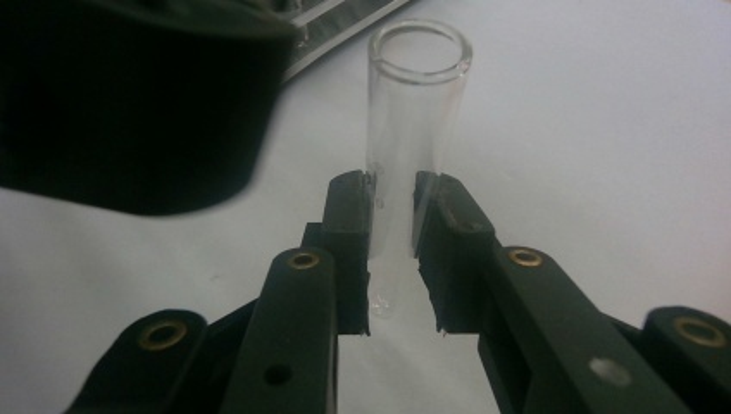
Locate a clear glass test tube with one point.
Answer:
(412, 111)

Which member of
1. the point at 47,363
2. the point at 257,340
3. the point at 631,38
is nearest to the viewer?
the point at 257,340

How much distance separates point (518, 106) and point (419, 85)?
189 mm

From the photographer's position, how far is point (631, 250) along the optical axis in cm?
17.8

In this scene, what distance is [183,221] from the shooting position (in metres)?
0.188

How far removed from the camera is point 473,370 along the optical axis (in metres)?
0.152

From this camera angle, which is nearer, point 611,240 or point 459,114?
point 611,240

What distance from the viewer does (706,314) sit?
0.060 meters

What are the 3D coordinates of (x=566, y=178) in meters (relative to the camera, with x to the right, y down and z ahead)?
(0.108, -0.015, 0.201)

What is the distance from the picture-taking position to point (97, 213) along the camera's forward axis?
0.191m

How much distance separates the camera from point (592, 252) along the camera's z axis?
17.8 cm

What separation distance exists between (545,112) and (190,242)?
0.213 meters

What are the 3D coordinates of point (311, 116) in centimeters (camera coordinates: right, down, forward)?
(-3.2, -5.4, 22.5)

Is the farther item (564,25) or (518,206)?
(564,25)

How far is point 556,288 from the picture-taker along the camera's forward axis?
0.209 feet

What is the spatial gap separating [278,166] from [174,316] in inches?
5.97

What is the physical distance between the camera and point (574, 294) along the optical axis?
2.46 inches

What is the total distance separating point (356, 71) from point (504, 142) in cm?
10.5
